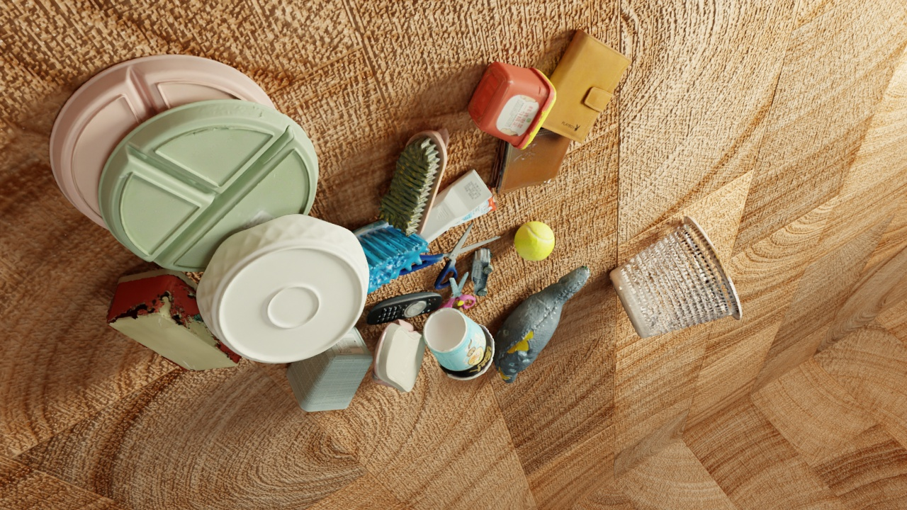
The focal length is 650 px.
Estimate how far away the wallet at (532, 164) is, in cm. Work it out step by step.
Endpoints: (494, 176), (567, 148)
Physical span: about 11.3 cm
Span in the image = sqrt((567 - 494)^2 + (176 - 148)^2) = 78 px
Depth = focal length * physical span / span in the image = 650 * 11.3 / 78 = 94.2 cm
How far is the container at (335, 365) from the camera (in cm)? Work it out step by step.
Endpoints: (295, 398), (372, 354)
Physical span: about 13.8 cm
Span in the image = sqrt((372 - 295)^2 + (398 - 354)^2) = 89 px
Depth = focal length * physical span / span in the image = 650 * 13.8 / 89 = 100.8 cm
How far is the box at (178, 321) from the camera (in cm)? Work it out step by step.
Endpoints: (115, 289), (240, 359)
Physical span: about 17.6 cm
Span in the image = sqrt((240 - 115)^2 + (359 - 289)^2) = 143 px
Depth = focal length * physical span / span in the image = 650 * 17.6 / 143 = 80.0 cm
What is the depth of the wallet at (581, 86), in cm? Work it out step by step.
Endpoints: (606, 44), (554, 132)
Physical span: about 13.7 cm
Span in the image = sqrt((606 - 554)^2 + (132 - 44)^2) = 102 px
Depth = focal length * physical span / span in the image = 650 * 13.7 / 102 = 87.3 cm
